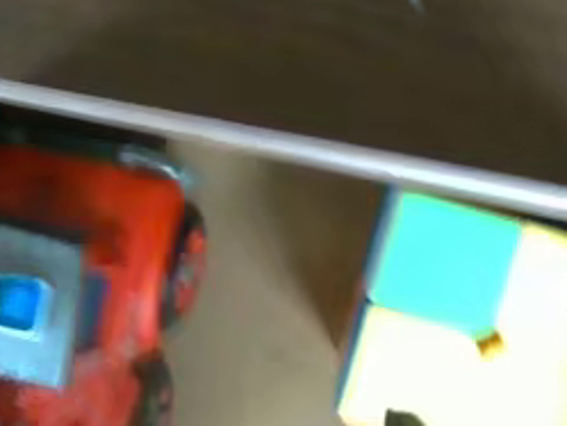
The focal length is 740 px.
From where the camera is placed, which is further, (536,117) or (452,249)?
(536,117)

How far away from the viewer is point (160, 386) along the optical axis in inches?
7.89

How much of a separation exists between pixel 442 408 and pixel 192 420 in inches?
3.26

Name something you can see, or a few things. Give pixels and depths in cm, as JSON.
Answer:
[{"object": "cube", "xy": [499, 338], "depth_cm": 15.4}, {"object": "truck", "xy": [42, 315], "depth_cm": 14.3}]

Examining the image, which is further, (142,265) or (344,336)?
(344,336)

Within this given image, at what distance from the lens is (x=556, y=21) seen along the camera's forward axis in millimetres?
199

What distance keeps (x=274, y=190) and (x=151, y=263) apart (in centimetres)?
4.6

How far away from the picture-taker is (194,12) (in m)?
0.206

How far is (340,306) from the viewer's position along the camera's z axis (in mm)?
206

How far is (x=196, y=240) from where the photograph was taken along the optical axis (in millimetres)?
197

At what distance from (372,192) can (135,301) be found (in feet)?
0.236

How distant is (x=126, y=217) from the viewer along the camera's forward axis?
171mm

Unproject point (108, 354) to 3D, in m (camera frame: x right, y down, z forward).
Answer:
(-0.040, 0.032, 0.169)

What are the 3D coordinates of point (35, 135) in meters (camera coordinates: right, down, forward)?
(-0.061, -0.019, 0.177)

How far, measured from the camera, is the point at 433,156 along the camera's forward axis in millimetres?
203

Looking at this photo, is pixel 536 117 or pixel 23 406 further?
pixel 536 117

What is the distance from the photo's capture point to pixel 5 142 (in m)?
0.174
